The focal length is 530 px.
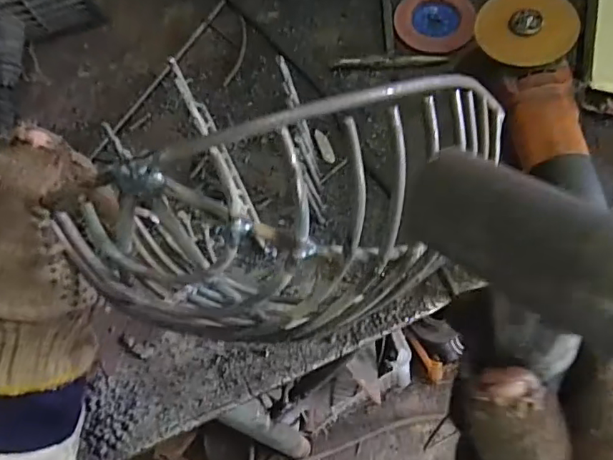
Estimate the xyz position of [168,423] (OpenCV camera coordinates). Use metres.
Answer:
(-0.111, 0.157, 0.452)

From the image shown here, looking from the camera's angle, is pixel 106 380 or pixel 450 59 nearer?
pixel 106 380

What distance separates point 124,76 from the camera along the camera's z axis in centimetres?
64.3

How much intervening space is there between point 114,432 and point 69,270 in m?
0.257

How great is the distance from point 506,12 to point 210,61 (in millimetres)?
332

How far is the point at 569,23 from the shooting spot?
46.5 centimetres

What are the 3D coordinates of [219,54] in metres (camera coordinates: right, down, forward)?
(-0.099, -0.204, 0.634)

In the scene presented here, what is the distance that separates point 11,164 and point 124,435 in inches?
11.81

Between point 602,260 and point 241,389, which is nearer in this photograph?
point 602,260

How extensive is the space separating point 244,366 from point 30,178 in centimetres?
28.2

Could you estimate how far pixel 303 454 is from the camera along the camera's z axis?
4.011ft

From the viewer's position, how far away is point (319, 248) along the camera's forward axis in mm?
209

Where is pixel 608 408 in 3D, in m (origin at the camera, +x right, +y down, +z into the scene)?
(0.091, 0.054, 0.153)

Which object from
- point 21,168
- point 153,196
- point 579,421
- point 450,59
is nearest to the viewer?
point 579,421

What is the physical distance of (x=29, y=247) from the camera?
22.7cm

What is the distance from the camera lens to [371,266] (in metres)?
0.224

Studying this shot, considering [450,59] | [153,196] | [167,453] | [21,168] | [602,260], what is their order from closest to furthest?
[602,260] → [153,196] → [21,168] → [450,59] → [167,453]

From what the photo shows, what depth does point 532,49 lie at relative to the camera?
473 mm

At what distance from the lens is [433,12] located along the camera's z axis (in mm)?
618

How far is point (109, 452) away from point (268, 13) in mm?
503

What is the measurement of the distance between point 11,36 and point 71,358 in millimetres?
476

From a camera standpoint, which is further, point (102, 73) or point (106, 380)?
point (102, 73)

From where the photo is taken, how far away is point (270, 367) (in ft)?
1.502
